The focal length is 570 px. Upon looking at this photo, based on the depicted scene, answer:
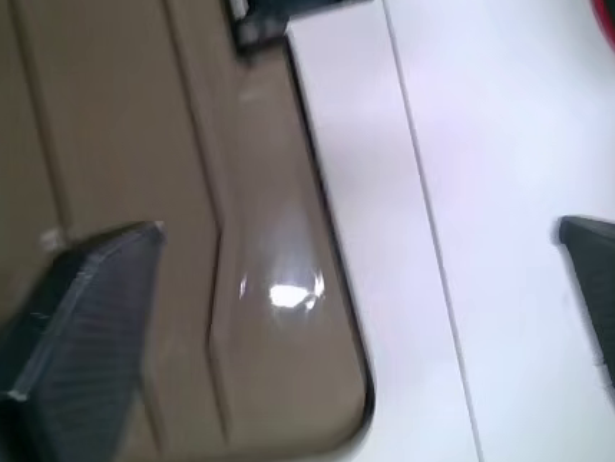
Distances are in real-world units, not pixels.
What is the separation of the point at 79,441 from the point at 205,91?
0.353 ft

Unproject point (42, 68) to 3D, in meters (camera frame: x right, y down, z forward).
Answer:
(-0.067, -0.041, 0.137)

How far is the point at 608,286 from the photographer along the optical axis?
3.48 inches

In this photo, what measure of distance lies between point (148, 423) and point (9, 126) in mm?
86

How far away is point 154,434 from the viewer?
15.4 cm

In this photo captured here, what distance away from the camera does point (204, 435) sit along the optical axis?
0.163 meters

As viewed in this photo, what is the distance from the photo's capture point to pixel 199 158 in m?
0.153

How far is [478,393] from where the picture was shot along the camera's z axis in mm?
259

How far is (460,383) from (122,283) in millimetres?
201

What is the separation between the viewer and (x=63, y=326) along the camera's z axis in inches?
2.55

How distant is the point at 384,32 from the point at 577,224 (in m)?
0.171

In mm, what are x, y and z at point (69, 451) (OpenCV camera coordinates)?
(-27, 25, 64)

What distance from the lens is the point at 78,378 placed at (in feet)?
0.218

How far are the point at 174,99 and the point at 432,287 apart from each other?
0.144 metres

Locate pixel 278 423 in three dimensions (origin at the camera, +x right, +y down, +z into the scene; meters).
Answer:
(-0.009, 0.059, 0.176)

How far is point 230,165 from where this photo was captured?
0.158 meters

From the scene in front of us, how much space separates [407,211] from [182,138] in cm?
11.9

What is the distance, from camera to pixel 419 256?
24.3cm
